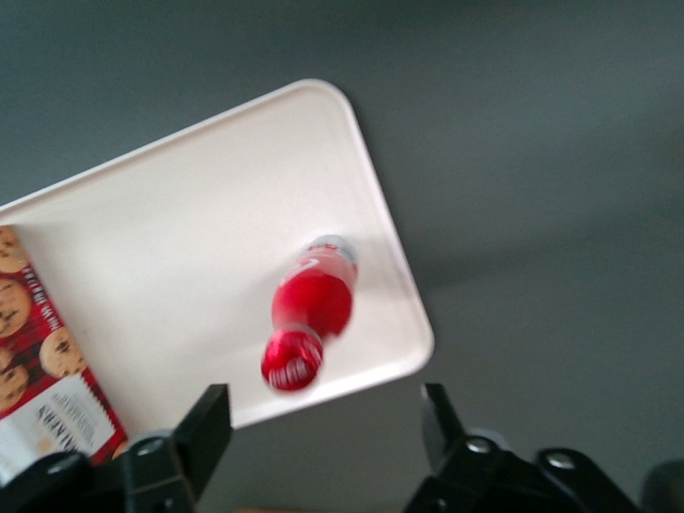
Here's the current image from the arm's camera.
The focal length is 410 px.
**Check whether the distance from the camera to the coke bottle located at (308, 310) is below 20 inches.**
yes

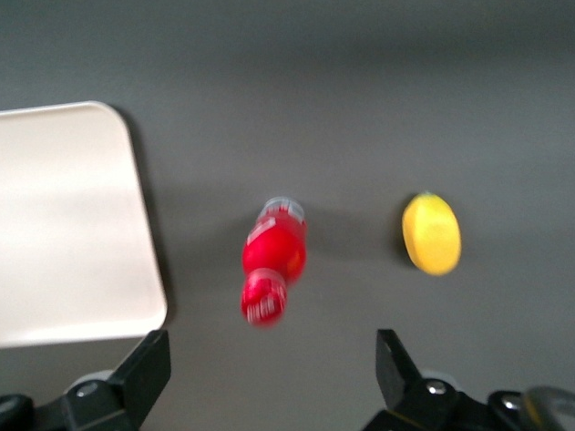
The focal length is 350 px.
**Check whether the distance from the camera to the lemon located at (431, 233) is below 5 inches.**
no

